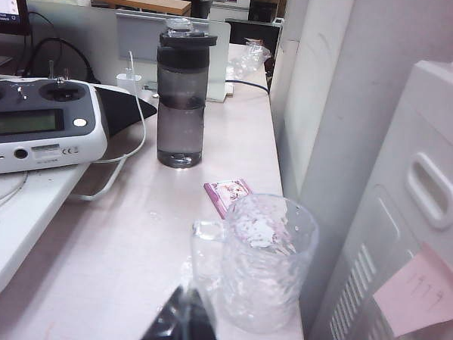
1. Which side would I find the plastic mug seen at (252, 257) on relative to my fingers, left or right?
Right
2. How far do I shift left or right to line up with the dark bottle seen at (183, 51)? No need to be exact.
4cm to the left
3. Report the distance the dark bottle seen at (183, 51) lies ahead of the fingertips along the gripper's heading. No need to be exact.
39cm
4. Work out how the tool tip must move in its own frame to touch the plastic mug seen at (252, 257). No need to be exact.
3cm to the right, 11cm down and 13cm forward
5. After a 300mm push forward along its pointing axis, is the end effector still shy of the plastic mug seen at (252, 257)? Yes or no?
No
